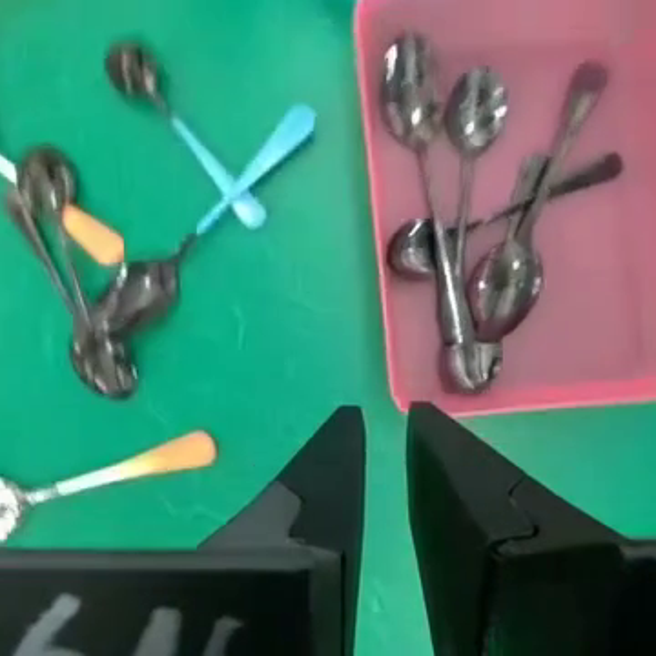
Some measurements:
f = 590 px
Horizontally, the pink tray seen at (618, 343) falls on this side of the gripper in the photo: right
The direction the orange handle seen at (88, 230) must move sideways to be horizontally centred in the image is right.
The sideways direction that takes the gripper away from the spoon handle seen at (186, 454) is right.
